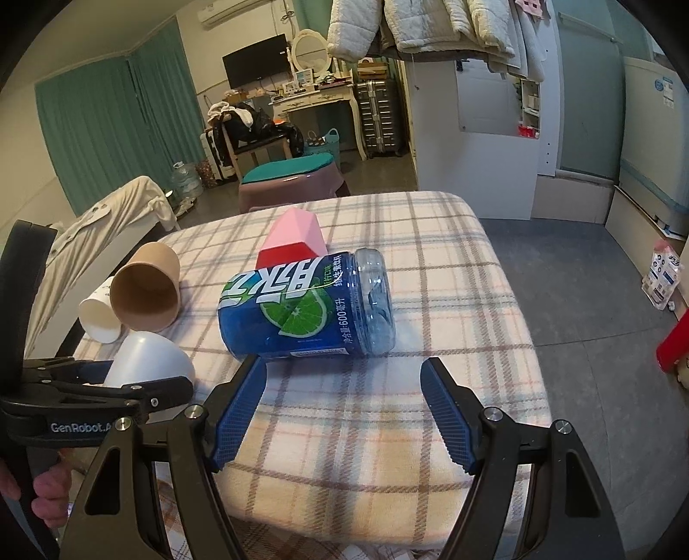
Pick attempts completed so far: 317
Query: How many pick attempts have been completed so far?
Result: 317 pick attempts have been completed so far.
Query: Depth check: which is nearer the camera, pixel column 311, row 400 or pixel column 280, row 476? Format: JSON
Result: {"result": "pixel column 280, row 476"}
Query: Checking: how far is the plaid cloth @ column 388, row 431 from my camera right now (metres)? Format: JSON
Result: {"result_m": 0.141}
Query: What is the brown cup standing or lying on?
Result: The brown cup is on the plaid cloth that covers the table.
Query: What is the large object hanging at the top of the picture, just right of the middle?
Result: It is a light-coloured padded jacket or set of jackets.
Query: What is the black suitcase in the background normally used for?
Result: It is normally used for carrying clothes and belongings when travelling.
